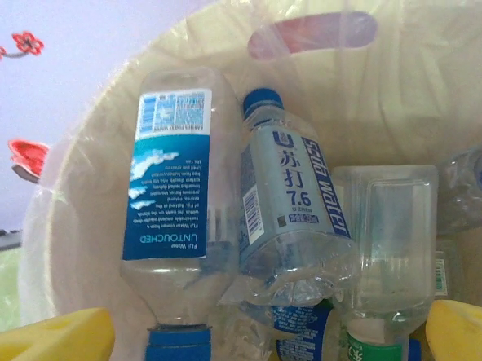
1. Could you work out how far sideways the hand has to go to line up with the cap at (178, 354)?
Something like 39 mm to the left.
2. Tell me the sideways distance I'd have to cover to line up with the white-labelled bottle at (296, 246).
Approximately 15 mm to the right.
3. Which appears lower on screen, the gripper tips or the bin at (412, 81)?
In the picture, the gripper tips appear lower than the bin at (412, 81).
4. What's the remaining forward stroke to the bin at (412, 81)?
It's 171 mm.
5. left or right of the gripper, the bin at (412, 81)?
I'd say right.
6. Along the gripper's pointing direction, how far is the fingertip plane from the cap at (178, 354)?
26 mm in the pointing direction.
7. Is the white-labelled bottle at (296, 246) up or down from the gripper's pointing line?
The gripper should go down.
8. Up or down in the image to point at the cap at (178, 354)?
Head down to aim at the cap at (178, 354).
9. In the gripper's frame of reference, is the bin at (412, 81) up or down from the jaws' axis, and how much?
Jog 52 mm up.
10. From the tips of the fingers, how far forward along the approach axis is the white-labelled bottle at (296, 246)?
Close to 71 mm.
